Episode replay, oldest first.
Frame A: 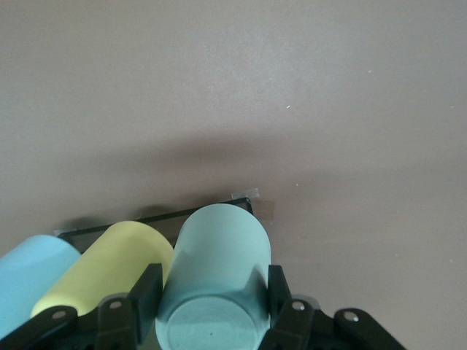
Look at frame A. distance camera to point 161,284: 6.1 inches
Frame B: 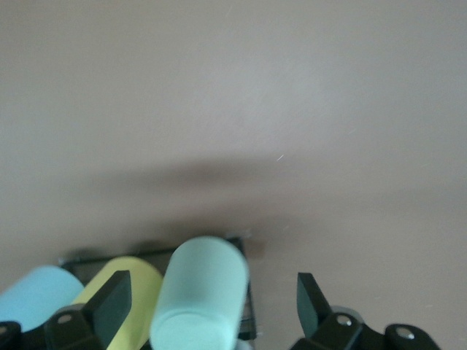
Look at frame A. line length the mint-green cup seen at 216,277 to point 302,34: 9.7 inches
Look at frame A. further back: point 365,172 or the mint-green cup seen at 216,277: point 365,172
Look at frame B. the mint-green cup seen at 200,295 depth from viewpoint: 7.5 inches
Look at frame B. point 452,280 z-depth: 13.7 inches
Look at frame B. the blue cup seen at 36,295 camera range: 9.1 inches
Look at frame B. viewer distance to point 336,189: 13.0 inches
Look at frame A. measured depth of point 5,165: 11.8 inches
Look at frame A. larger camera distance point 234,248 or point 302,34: point 302,34
